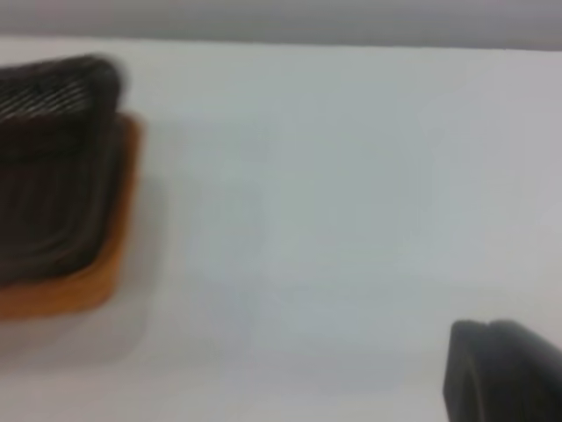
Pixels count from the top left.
What is the depth value of the brown basket seen at (109,255), in m? Return JSON. -> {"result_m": 0.435}
Where along the depth axis is the spot at pixel (215,21), counting from the camera, in m? Return JSON. -> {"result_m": 0.801}
How far is the spot at pixel (411,13) from me, looking through this camera, in m? Return JSON. -> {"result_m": 0.760}
Depth estimate for the black basket seen at (53,168), please. Measure in m. Return JSON. -> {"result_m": 0.568}
I'd like the distance from the camera to the spot at pixel (91,348). Measure in m. Return JSON. -> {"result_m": 0.473}
What is the distance between the camera and the spot at pixel (145,164), in m? Return JSON. -> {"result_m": 0.611}
More than 0.2 metres between the camera and the spot at pixel (141,396)? Return JSON. -> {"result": true}
From this vantage point, how far off is the spot at pixel (348,272), in m? Return JSON. -> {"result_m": 0.508}
